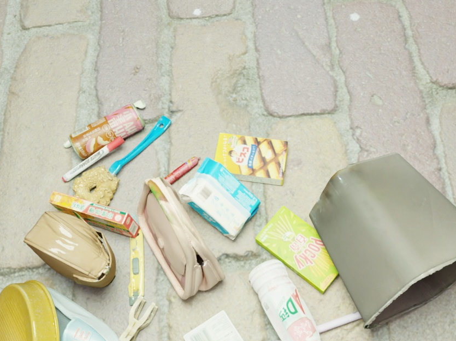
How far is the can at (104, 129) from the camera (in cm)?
101.2
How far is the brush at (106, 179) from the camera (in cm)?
100.3
